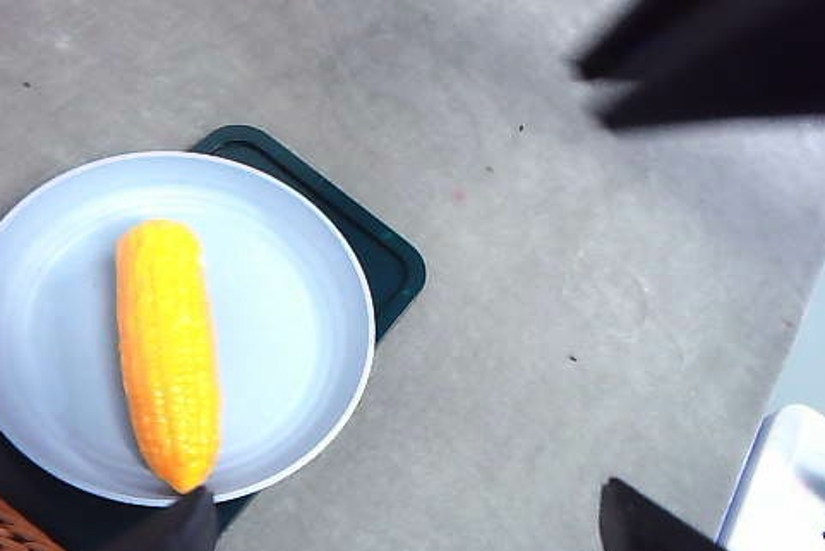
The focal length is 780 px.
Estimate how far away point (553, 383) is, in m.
0.492
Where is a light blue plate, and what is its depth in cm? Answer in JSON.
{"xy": [285, 277], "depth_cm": 46.3}
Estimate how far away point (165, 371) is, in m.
0.382
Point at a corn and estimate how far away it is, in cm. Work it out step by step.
Pixel: (163, 314)
Edge pixels: (120, 360), (214, 351)
Size in the image = sqrt((214 - 120)^2 + (360 - 351)^2) = 94 px
Real size ≈ 4.5 cm
Depth = focal length * real size / size in the image = 780 * 4.5 / 94 = 37.3 cm
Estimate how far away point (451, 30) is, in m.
0.616
